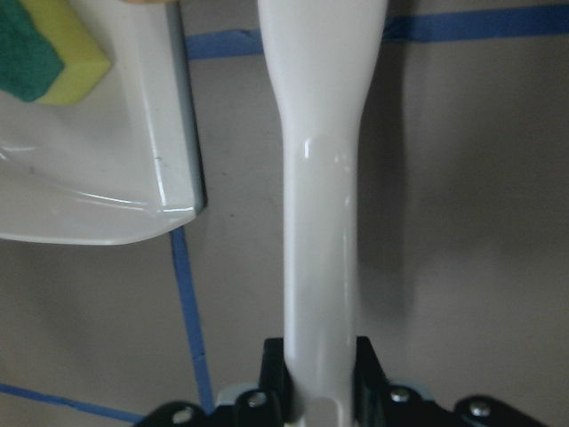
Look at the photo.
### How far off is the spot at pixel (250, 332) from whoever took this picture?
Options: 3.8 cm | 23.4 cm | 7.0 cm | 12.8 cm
23.4 cm

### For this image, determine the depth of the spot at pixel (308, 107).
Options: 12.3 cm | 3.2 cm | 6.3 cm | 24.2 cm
12.3 cm

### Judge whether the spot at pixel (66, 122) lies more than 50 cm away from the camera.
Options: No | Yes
No

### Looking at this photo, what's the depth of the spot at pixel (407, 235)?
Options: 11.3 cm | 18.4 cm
18.4 cm

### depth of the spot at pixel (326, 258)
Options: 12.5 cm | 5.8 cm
12.5 cm

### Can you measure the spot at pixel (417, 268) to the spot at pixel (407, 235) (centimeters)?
1.7 cm

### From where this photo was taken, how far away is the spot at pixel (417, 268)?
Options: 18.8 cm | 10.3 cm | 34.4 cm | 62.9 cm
18.8 cm

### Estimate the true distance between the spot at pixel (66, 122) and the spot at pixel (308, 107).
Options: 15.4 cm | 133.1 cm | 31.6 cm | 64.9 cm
15.4 cm

